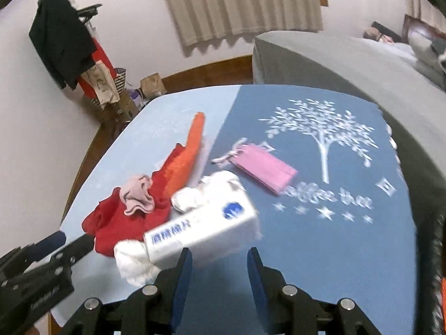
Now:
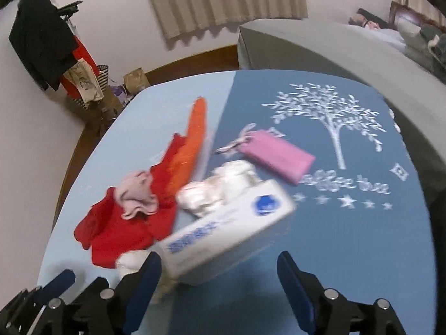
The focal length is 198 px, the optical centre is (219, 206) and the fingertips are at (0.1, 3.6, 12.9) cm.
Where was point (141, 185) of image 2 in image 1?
[141, 187]
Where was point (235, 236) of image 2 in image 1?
[203, 233]
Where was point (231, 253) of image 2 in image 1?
[201, 248]
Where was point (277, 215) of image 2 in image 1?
[241, 219]
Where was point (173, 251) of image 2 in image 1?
[154, 242]
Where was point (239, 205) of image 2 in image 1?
[210, 208]
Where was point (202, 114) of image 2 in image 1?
[200, 128]
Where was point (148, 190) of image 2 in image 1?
[146, 192]
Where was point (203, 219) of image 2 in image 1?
[181, 217]
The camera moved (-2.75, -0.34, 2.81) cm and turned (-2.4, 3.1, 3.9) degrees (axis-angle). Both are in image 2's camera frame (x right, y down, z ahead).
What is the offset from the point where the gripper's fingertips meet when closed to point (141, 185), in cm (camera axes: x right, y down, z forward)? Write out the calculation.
In image 1: (141, 187)
Lens distortion: too large to triangulate
Estimated depth ≈ 17.4 cm
Right of the camera ≈ -7.3 cm
Down from the camera ≈ -1.9 cm
Offset = (right, down, depth) − fingertips = (-7.3, -1.9, 17.4) − (0.1, 3.6, 12.9) = (-7.4, -5.5, 4.5) cm
Between the fingers? no
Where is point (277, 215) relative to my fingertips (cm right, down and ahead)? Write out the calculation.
In image 1: (241, 219)
Lens distortion: small
Corrected for the turn = (241, 219) rotated by (2.4, -3.1, -3.9) degrees = (231, 209)
Parallax in x = 231 − 277 = -46 px
Pixels from centre = 231 − 219 = 12 px
Depth = (focal length × move right − pixels from centre × move ahead) ÷ parallax = (198 × (-2.75) − 12 × 2.81) ÷ (-46) = (-544.5 − 33.72) ÷ (-46) = -578.22 ÷ (-46) = 12.6 cm
Right of the camera = (x − centre x) × depth ÷ focal length = (277 − 219) × 12.6 ÷ 198 = 3.7 cm
Down from the camera = (y − centre y) × depth ÷ focal length = (215 − 206) × 12.6 ÷ 198 = 0.6 cm
Offset = (right, down, depth) − fingertips = (3.7, 0.6, 12.6) − (0.1, 3.6, 12.9) = (3.6, -3.0, -0.3) cm
Between the fingers? no
